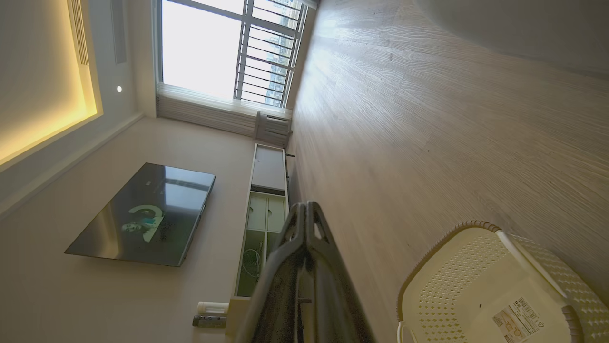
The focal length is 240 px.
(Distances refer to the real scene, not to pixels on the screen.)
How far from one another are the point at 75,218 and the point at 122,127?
5.764 feet

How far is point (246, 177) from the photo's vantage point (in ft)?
9.33

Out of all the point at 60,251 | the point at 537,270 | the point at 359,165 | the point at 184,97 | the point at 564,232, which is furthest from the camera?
the point at 184,97

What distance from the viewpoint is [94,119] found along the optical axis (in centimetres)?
278.7

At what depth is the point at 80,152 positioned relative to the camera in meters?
2.56

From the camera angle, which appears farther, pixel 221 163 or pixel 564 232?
pixel 221 163

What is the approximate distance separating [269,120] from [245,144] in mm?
511

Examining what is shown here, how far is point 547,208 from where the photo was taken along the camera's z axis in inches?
15.82

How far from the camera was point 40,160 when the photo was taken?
2189 mm

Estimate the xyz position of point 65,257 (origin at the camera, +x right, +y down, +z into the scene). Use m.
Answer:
(-1.690, 0.615, 1.599)

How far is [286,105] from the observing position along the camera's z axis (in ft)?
12.81

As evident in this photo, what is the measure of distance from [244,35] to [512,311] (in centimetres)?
402.8

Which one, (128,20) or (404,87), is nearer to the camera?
(404,87)

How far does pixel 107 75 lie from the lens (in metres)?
2.97

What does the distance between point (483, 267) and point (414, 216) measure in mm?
326

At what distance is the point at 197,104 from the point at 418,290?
12.458 ft

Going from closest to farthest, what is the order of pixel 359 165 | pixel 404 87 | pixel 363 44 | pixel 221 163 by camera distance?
pixel 404 87
pixel 359 165
pixel 363 44
pixel 221 163

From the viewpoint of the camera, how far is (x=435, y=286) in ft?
1.52

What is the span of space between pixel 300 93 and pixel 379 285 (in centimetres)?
287.6

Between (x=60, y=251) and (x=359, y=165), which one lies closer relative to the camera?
(x=359, y=165)

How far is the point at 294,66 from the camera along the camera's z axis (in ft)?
11.85

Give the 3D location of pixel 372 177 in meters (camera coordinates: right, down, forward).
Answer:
(0.304, 0.033, 1.036)

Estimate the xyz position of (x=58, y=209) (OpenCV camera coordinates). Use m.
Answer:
(-2.095, 0.332, 1.926)
